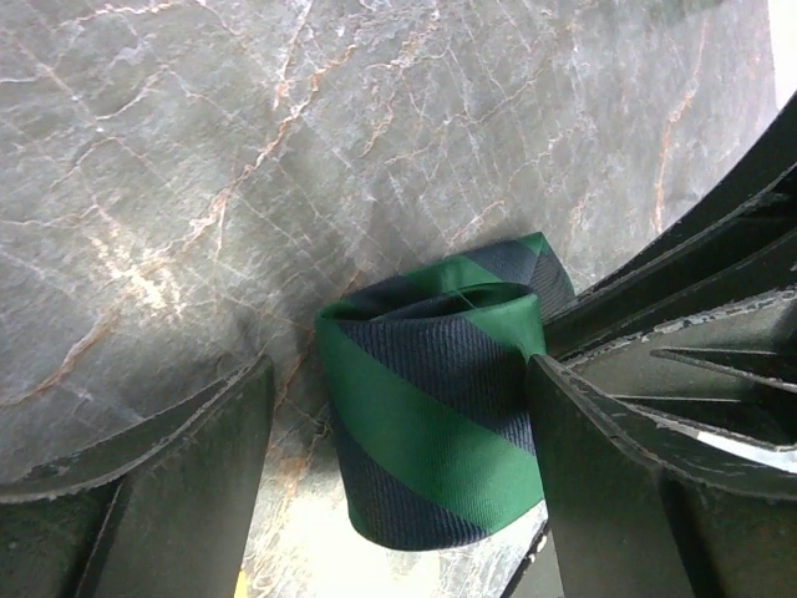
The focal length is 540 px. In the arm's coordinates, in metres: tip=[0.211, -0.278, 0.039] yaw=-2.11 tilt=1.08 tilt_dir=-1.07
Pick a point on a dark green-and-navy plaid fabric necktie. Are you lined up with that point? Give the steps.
Dark green-and-navy plaid fabric necktie: at (430, 336)
Spot straight below the gripper: (399, 367)
Offset right in the picture: about -0.008 m (measured in the arm's xy plane; from this camera angle, the point appears right of the landing spot)
Offset up in the picture: about 0.011 m
Picture right, in the arm's axes = (cos(yaw), sin(yaw)) = (cos(-2.11), sin(-2.11)) = (-0.513, -0.858)
Picture up, in the arm's axes = (-sin(yaw), cos(yaw)) = (0.858, -0.513)
Move = offset right * picture right + offset up * picture up = -0.008 * (-0.513, -0.858) + 0.011 * (0.858, -0.513) = (0.014, 0.001) m
New position = tip + move = (0.211, -0.278) + (0.014, 0.001) = (0.225, -0.277) m
Distance to move = sqrt(0.014^2 + 0.001^2) = 0.014 m
Lined up (within 0.02 m)? 0.014 < 0.02, so yes
